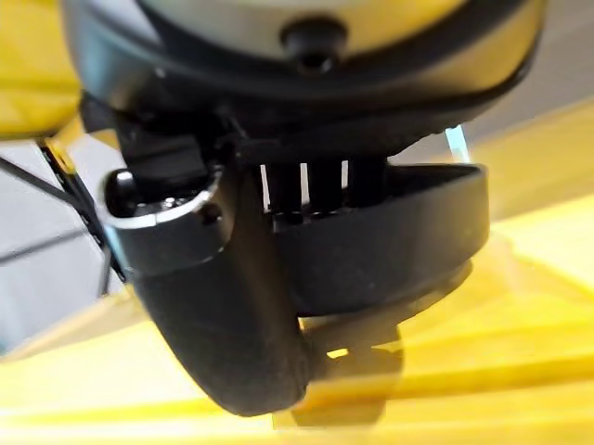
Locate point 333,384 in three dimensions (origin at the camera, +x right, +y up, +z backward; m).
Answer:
(0.012, -0.049, -0.089)

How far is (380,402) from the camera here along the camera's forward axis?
8.9 cm

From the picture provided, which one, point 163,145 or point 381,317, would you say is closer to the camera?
point 163,145

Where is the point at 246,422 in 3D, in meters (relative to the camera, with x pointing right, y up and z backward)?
(-0.019, -0.076, -0.112)

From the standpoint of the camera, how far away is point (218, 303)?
0.223 ft

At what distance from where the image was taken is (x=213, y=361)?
0.076 m

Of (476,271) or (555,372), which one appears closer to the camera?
(555,372)

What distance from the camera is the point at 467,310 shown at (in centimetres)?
9.8

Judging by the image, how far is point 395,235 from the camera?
87 millimetres

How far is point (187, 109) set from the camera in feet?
0.203

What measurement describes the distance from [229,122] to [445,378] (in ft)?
0.296

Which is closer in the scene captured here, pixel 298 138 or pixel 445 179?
pixel 298 138

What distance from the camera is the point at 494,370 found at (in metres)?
0.079

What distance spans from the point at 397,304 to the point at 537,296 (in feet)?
0.154

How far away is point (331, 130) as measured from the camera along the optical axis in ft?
0.202

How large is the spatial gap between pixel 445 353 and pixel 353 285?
3.4cm

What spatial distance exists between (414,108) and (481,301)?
3.09 inches
